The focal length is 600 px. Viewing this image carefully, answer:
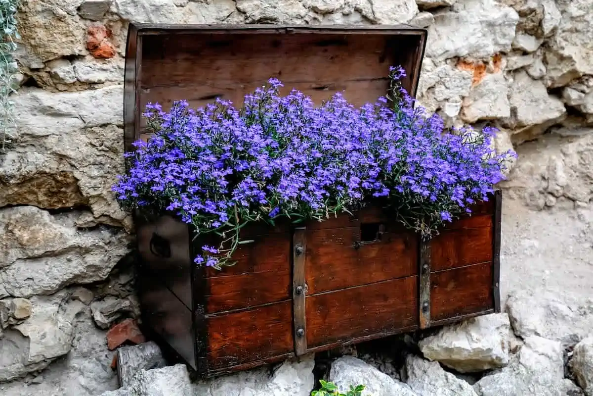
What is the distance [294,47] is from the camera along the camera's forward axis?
2.36m

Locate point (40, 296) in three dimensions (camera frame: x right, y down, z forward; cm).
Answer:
(-92, 35, 215)

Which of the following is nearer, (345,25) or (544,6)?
(345,25)

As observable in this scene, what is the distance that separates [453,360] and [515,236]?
98 centimetres

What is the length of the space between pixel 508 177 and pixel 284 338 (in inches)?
70.6

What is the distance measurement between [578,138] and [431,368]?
161 cm

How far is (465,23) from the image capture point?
286 cm

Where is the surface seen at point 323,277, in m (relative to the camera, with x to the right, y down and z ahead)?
(0.09, 0.26, 1.99)

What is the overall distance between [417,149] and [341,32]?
0.58 m

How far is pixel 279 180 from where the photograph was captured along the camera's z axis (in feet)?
5.88

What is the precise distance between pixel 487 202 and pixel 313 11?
108cm

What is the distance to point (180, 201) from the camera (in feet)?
5.92

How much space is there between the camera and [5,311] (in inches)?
82.1

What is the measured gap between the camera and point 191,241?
177cm

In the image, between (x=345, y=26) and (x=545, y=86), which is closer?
(x=345, y=26)

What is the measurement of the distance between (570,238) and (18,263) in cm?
255

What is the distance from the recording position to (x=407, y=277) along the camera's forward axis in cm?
217

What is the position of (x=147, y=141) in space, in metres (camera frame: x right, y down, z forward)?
(-0.53, -0.20, 2.14)

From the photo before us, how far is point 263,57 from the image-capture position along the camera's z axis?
2322mm

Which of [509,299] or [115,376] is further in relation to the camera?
[509,299]

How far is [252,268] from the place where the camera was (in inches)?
73.4
